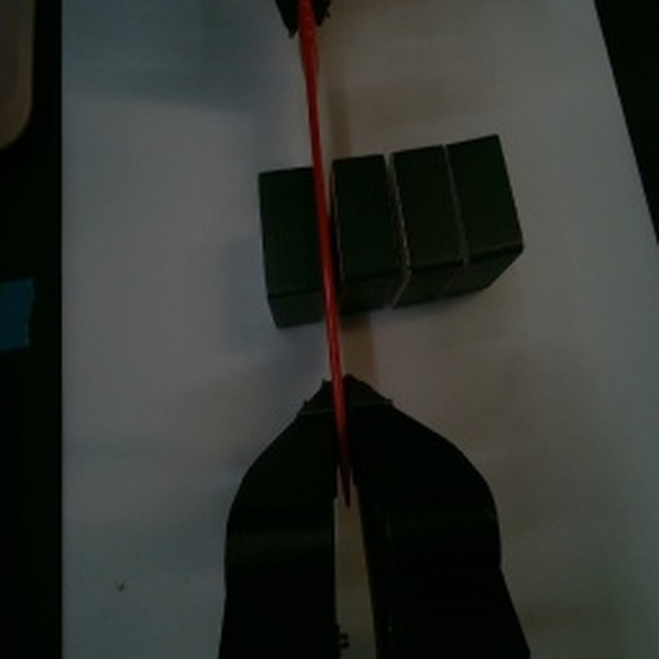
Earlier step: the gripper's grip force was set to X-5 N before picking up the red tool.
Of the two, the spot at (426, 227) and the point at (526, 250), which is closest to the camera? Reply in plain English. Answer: Closer: the spot at (426, 227)
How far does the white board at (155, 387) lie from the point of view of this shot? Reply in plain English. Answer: 166 mm from the camera.
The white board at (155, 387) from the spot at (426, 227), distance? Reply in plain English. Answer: That's roughly 119 mm.
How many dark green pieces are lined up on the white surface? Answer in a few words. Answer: Four green pieces.
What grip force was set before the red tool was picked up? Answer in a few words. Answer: X-5 N
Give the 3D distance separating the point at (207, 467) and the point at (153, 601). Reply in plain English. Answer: The distance is about 42 mm.
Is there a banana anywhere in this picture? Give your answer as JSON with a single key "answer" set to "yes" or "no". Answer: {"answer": "no"}
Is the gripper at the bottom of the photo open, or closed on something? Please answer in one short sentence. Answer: The gripper is closed on a thin red object.
